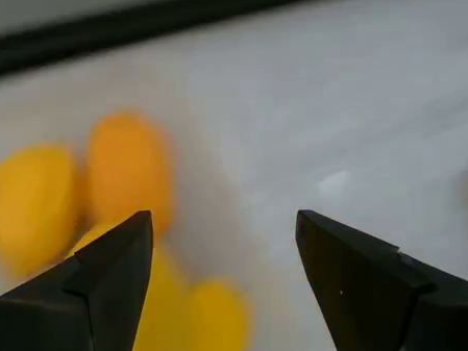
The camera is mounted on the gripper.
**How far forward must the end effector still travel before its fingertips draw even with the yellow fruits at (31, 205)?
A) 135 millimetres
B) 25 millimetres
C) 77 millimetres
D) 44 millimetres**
D)

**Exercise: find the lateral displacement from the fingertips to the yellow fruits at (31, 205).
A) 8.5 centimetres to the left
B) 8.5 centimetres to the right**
A)

